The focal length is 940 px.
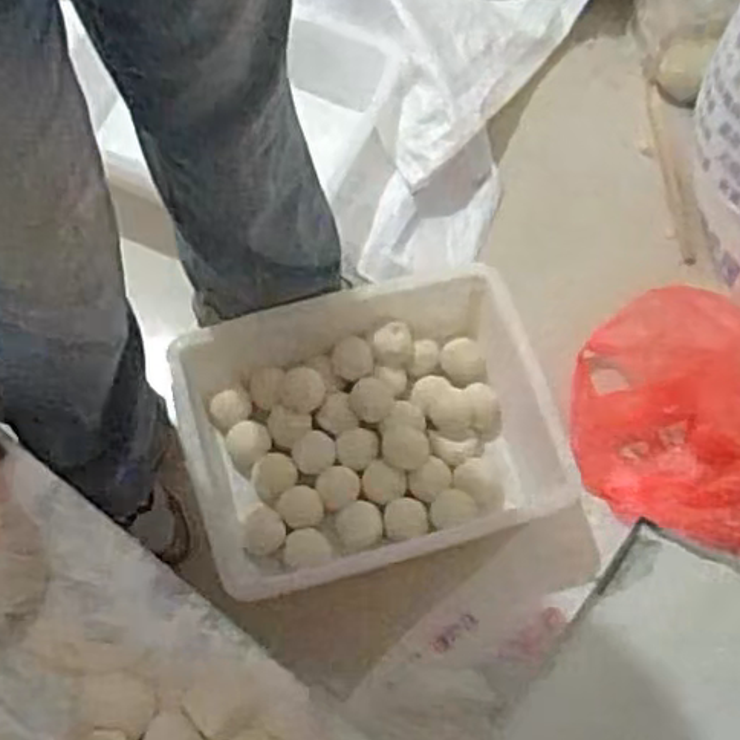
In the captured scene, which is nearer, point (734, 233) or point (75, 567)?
point (75, 567)

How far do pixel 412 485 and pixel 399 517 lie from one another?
42 mm

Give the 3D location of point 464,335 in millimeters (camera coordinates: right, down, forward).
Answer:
(118, -41, 1183)

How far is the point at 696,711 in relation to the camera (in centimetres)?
77.5

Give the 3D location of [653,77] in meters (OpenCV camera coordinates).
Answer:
(0.405, -0.415, 1.388)

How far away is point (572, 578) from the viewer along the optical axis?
3.633 feet

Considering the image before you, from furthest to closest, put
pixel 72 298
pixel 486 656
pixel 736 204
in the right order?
pixel 736 204 → pixel 486 656 → pixel 72 298

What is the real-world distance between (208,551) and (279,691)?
0.36m

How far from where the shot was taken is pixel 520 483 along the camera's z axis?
1122 mm

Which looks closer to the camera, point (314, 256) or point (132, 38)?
point (132, 38)

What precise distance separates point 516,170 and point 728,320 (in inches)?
15.49

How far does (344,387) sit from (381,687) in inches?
14.19

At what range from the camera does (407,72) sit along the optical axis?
1281 mm

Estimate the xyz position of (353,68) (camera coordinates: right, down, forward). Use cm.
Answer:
(-2.0, -37.8, 122.4)

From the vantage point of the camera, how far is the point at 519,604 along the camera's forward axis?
1.10 meters

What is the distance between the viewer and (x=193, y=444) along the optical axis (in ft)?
3.63

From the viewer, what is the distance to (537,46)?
1386mm

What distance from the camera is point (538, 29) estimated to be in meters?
1.39

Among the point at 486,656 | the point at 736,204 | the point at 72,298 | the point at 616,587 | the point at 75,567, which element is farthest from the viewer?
the point at 736,204

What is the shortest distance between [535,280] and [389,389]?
34.0cm

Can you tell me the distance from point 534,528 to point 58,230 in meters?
0.71

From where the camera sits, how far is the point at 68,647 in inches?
28.61

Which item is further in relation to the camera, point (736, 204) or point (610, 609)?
point (736, 204)
